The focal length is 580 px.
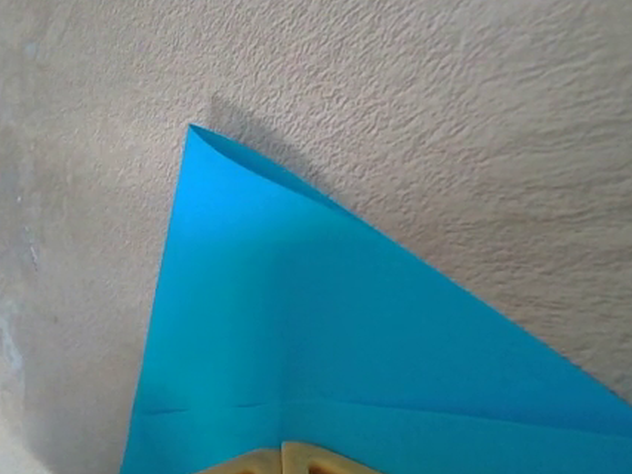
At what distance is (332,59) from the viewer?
70 millimetres

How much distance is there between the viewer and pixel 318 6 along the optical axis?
0.07m

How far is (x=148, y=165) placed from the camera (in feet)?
0.32

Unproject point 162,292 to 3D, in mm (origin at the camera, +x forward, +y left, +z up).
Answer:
(98, 26, -9)

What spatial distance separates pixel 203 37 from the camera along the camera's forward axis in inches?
3.28

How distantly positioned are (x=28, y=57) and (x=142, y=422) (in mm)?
78

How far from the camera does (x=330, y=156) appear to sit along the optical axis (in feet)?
0.24

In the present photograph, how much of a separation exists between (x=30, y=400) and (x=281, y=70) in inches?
5.29

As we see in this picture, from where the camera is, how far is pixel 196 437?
0.344 feet

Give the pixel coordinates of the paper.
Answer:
[301,341]

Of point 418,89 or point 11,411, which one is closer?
point 418,89

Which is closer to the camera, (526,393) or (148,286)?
(526,393)

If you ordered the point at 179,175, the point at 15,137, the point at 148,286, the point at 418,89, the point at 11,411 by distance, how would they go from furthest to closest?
the point at 11,411
the point at 15,137
the point at 148,286
the point at 179,175
the point at 418,89

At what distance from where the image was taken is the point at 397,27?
0.06 m

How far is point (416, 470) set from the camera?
0.08 m

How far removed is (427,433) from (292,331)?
2.3cm

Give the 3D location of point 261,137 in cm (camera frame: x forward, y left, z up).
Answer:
(8.1, 0.8, 1.4)

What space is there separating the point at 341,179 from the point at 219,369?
41 millimetres
